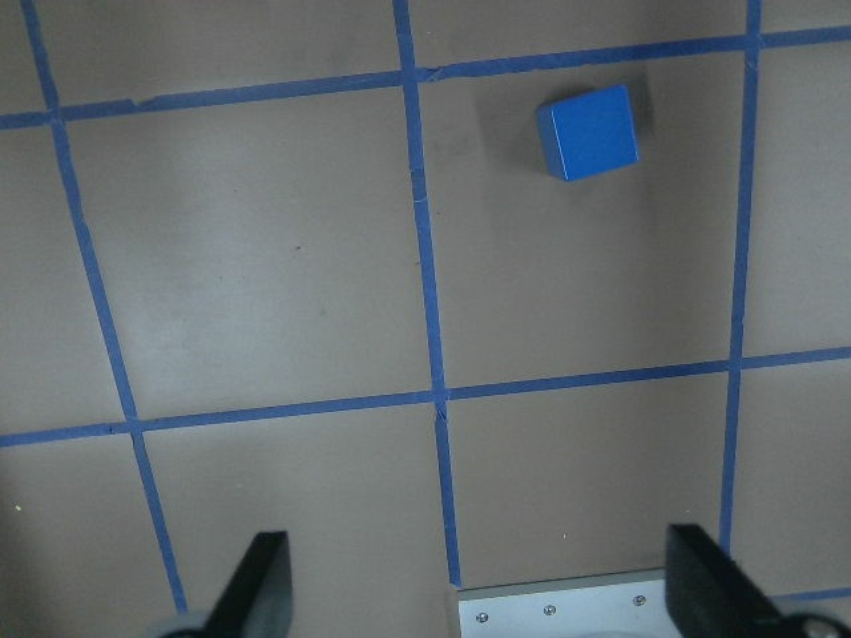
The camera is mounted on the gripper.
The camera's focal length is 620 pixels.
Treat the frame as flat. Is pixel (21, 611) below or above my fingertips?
Pixel (21, 611) appears below the fingertips in the frame.
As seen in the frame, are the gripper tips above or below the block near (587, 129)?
In the frame, the gripper tips are below the block near (587, 129).
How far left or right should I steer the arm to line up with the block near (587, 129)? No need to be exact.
That's 9cm right.
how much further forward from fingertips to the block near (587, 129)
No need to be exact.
About 25cm, forward only.
